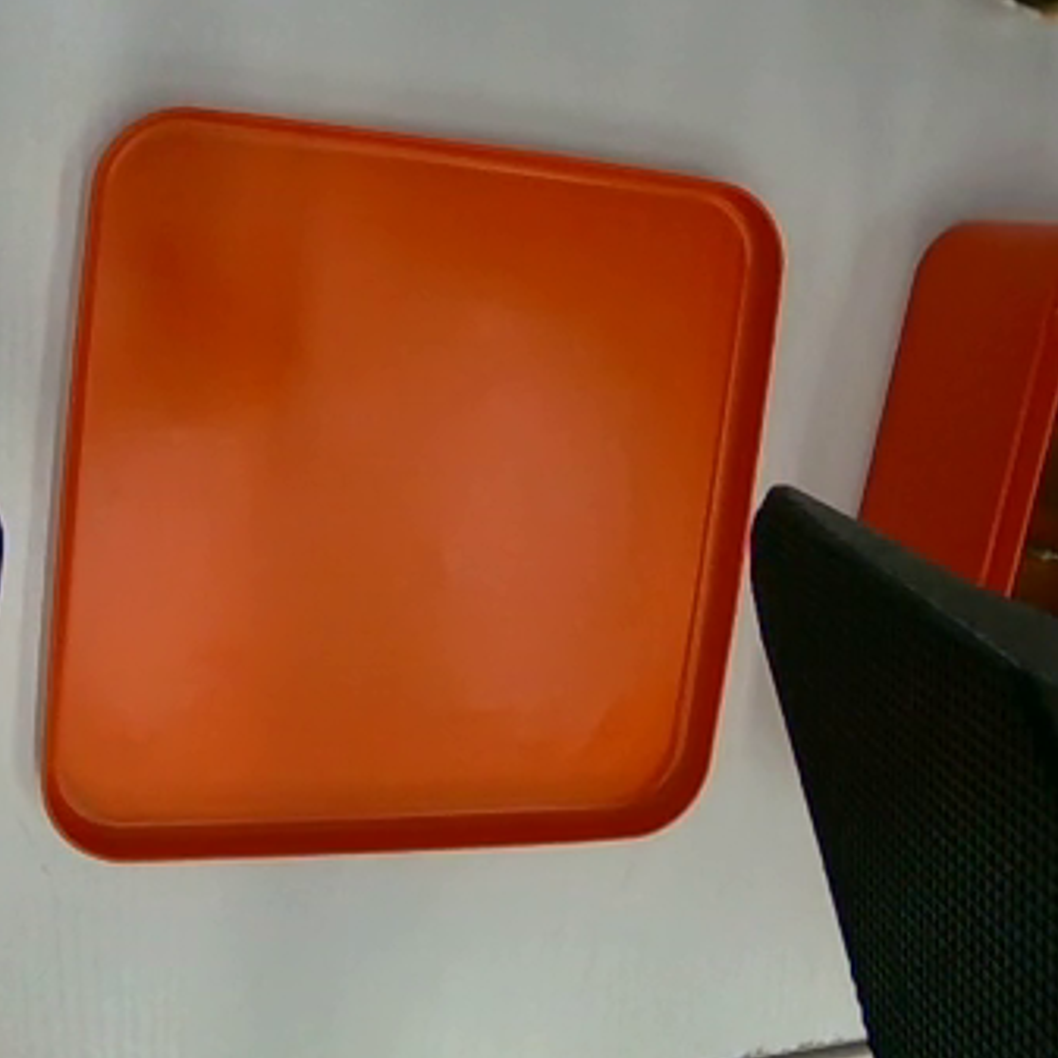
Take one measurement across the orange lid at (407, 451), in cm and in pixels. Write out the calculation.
Physical size ~ 18.8 cm
Edges: (356, 850), (447, 147)
Size in pixels = sqrt((447 - 356)**2 + (850 - 147)**2) = 709 px
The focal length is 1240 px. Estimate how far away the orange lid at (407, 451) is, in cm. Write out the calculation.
Depth = focal length * physical size / size in pixels = 1240 * 18.8 / 709 = 32.9 cm
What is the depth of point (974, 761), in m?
0.10
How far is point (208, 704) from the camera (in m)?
0.31
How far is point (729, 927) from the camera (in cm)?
37.6
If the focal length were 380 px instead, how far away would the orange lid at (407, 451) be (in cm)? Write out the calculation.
Depth = focal length * physical size / size in pixels = 380 * 18.8 / 709 = 10.1 cm
